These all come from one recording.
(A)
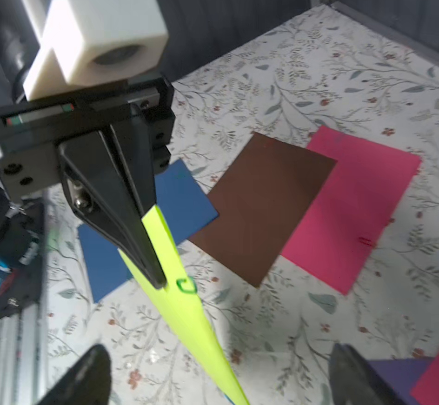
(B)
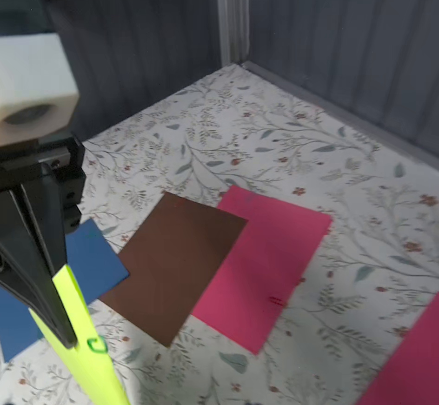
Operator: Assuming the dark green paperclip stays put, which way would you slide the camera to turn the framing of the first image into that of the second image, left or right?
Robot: Right
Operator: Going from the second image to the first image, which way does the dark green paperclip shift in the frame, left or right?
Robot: Right
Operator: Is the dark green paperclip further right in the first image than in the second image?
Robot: Yes
